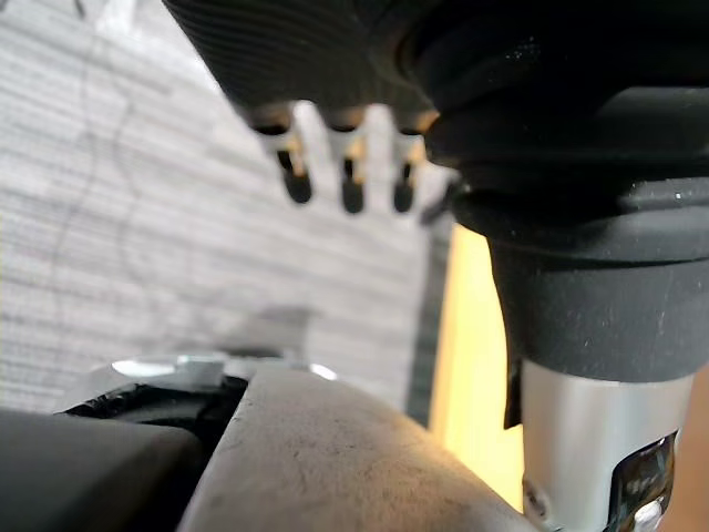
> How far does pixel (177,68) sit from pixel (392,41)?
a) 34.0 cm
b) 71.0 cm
b)
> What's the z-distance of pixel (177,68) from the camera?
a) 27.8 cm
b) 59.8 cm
b)
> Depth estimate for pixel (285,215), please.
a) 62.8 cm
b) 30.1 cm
a)
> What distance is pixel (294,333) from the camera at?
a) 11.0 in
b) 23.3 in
b)
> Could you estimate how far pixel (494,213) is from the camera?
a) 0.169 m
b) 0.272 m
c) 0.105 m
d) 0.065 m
d)
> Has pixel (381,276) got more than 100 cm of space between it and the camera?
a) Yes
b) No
b)
